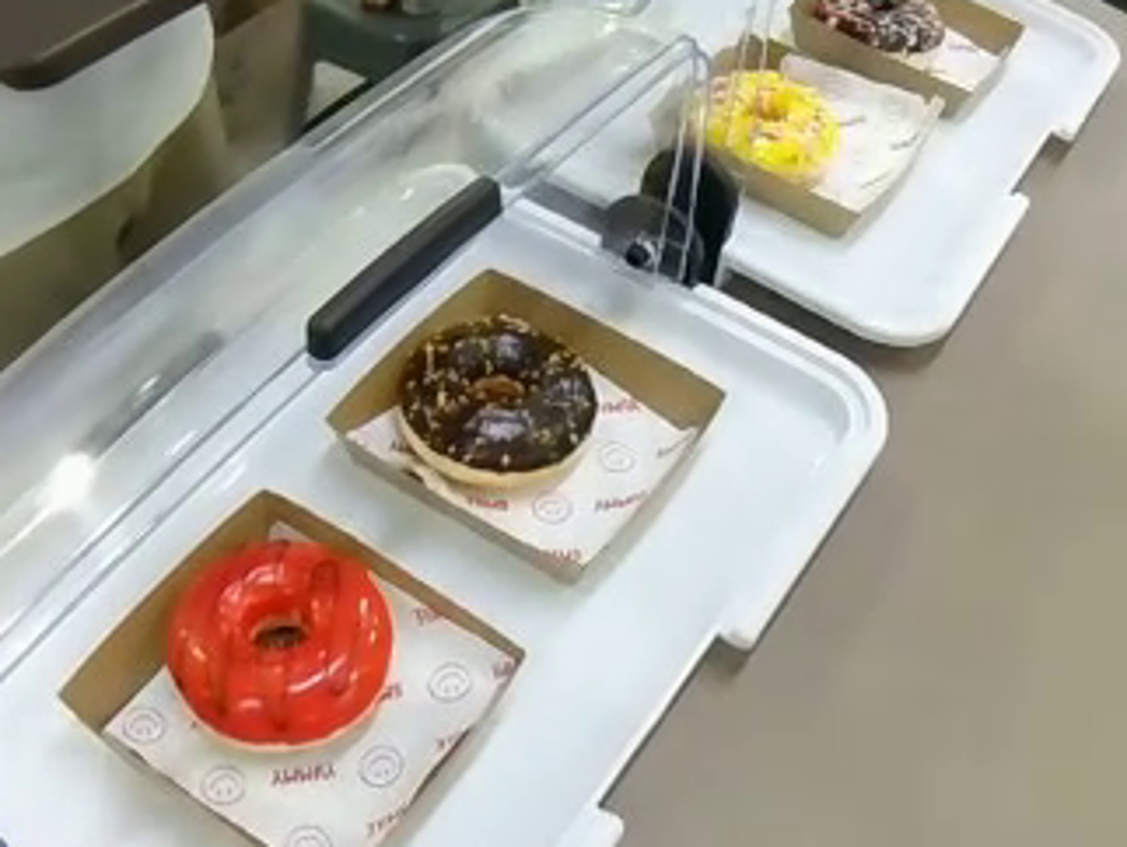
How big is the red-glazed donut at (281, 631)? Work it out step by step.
True span: about 8.9 cm
Opposite edges: (169, 645), (390, 645)
Span in the image = 390 - 169 = 221 px
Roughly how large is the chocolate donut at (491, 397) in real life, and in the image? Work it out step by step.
True span: about 9.1 cm
Opposite edges: (410, 357), (578, 450)
Span in the image = sqrt((578 - 410)^2 + (450 - 357)^2) = 192 px
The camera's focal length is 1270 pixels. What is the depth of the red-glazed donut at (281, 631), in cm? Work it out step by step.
Depth = focal length * true span / span in the image = 1270 * 8.9 / 221 = 51.1 cm
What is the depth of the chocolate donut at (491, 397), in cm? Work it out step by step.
Depth = focal length * true span / span in the image = 1270 * 9.1 / 192 = 60.2 cm
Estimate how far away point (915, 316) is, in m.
0.66
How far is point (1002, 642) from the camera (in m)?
0.58
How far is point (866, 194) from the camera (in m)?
0.73
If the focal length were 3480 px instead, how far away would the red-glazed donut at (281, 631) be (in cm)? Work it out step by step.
Depth = focal length * true span / span in the image = 3480 * 8.9 / 221 = 140.1 cm
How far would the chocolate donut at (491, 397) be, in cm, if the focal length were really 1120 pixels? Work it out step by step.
Depth = focal length * true span / span in the image = 1120 * 9.1 / 192 = 53.1 cm
